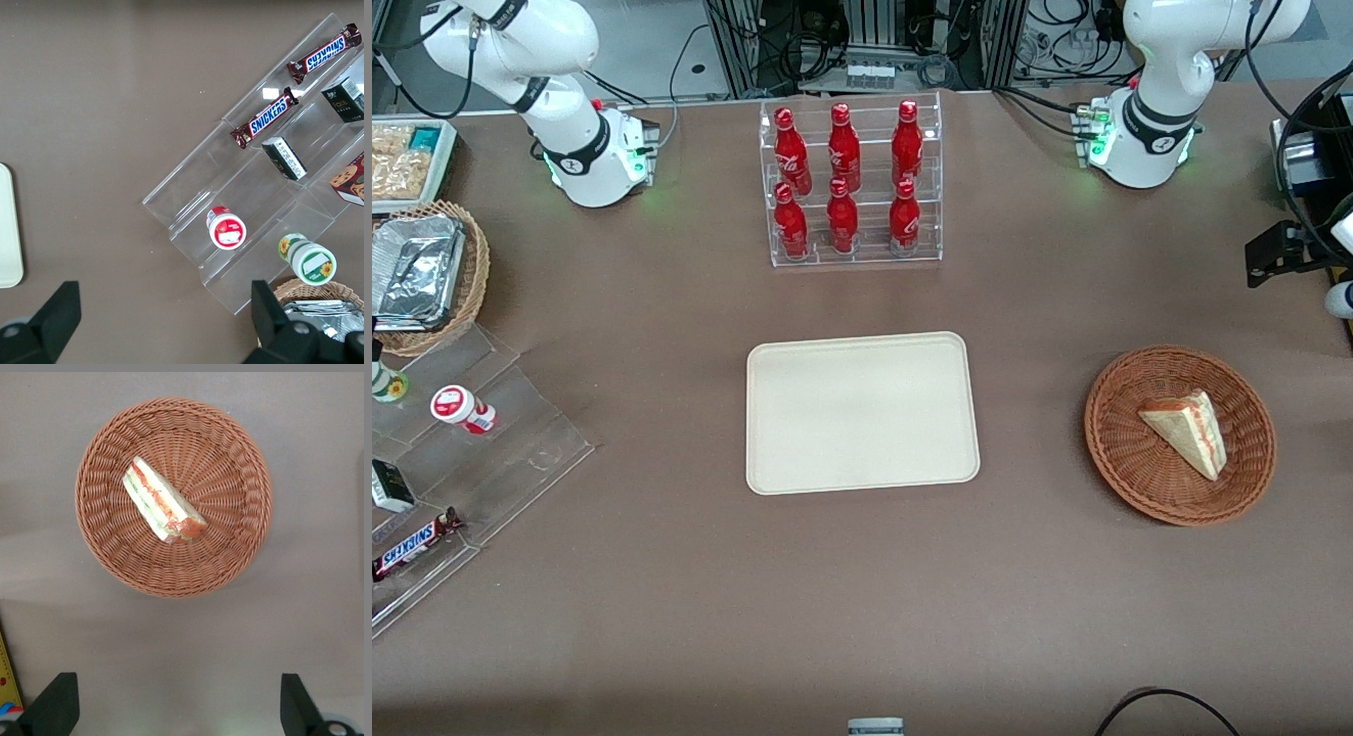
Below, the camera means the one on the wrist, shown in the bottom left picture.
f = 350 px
If you measured straight from the basket seen at <112, 554> to the sandwich seen at <161, 501> with a ruler, what would you get (centimeters)? Straight line: 14.1 cm.
So how far away from us is the basket seen at <112, 554> in this picture (centimeters)? It's about 55.8 cm away.
Work out how far the sandwich seen at <161, 501> is from the camera's viewpoint. Give it in centimeters. 46.8 cm.
How far from the camera would you say the spot at pixel <338, 376> is (centimeters)? 50.8 cm.
Tell me the distance from the camera to the spot at pixel <331, 556>. Give it in centimeters. The depth is 57.3 cm.
